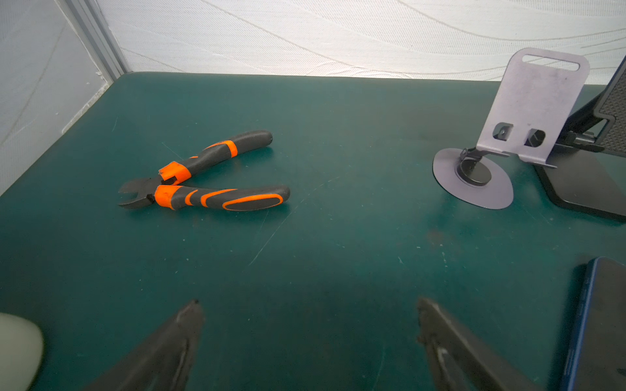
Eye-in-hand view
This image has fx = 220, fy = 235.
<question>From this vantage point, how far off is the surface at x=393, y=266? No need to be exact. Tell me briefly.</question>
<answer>Estimated at 180 millimetres.</answer>
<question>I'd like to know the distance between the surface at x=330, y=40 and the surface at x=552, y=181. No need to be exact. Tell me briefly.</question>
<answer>Estimated: 349 millimetres.</answer>
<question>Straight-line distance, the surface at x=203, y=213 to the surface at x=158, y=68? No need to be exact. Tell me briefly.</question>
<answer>It comes to 346 millimetres.</answer>
